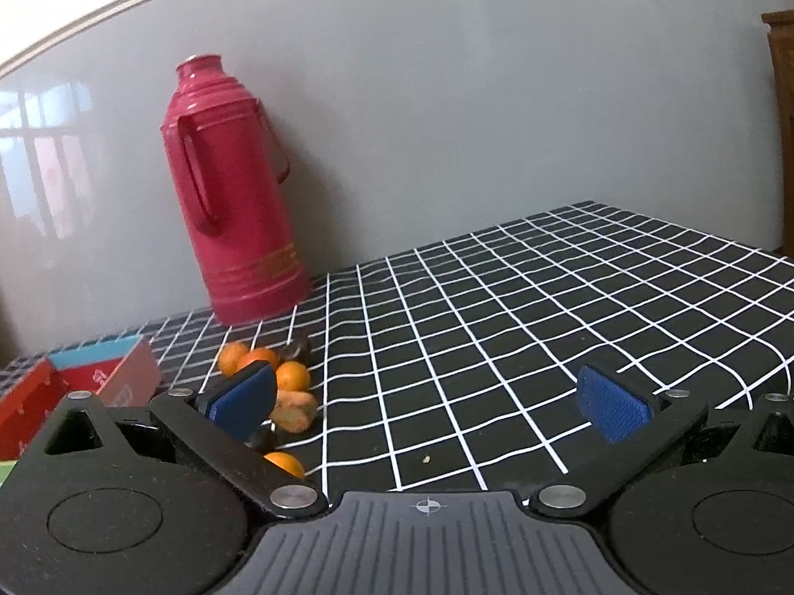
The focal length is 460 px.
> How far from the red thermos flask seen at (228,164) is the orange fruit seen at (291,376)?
It comes to 29.3 cm.
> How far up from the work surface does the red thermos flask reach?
I'd say 33.5 cm.
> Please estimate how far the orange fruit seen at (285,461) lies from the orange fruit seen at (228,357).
About 19.7 cm, straight-line.
